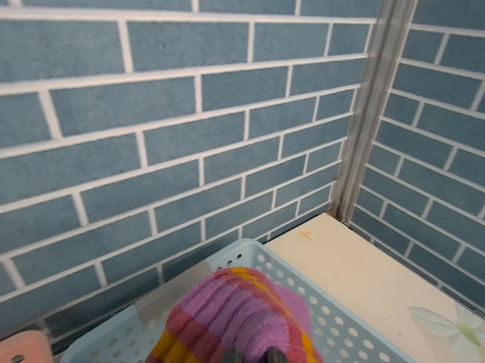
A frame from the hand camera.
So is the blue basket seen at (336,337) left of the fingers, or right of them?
Right
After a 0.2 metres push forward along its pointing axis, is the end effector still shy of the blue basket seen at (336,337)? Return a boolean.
False
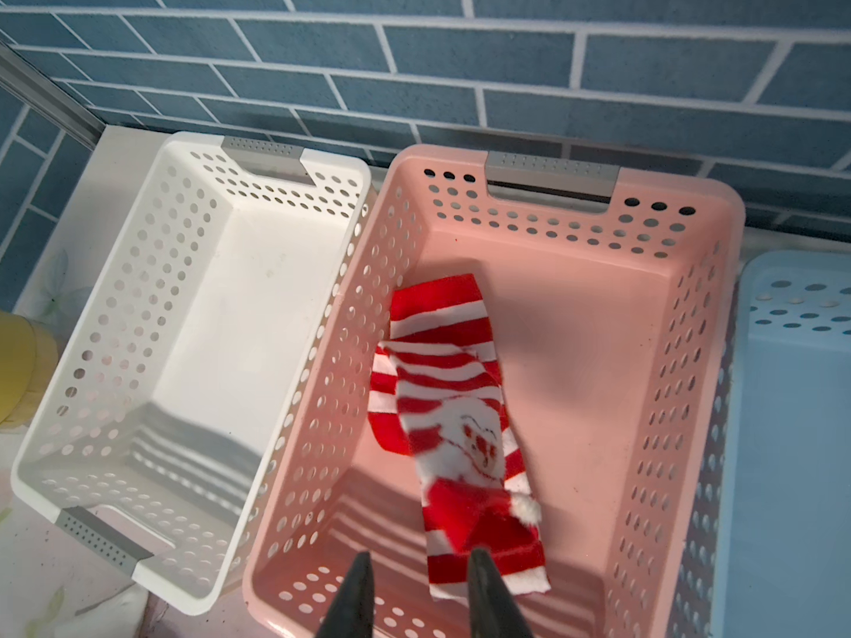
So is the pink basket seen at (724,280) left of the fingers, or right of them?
Right
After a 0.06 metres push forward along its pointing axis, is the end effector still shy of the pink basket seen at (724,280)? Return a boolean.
True
